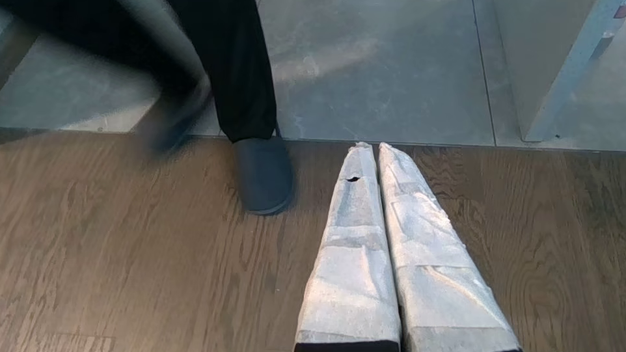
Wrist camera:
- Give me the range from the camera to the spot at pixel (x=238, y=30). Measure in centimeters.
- 70.4 cm
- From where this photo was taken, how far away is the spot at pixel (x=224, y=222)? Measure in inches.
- 33.3 in
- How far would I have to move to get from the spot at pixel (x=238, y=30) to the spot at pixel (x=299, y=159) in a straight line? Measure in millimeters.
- 308 mm
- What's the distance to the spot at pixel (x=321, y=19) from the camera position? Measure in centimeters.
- 118.2 cm
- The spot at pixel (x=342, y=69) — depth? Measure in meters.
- 1.064 m
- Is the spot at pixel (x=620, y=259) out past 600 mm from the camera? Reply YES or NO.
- YES
